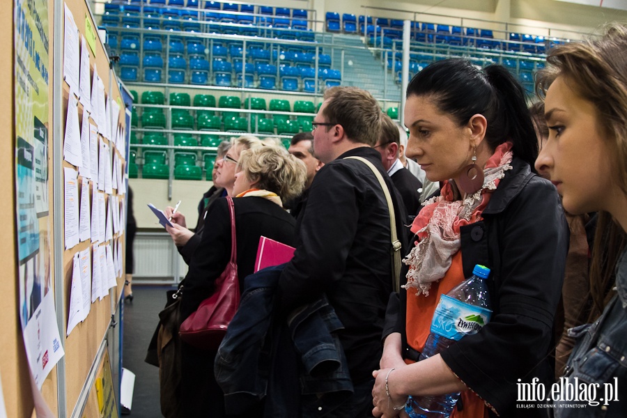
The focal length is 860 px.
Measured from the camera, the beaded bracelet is 2.1 meters away.
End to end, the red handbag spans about 0.5 meters.
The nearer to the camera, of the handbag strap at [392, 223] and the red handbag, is the handbag strap.
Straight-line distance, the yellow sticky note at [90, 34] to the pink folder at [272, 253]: 1.0 meters.
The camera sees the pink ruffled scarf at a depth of 2.1 meters.
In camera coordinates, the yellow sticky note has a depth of 2.3 meters.
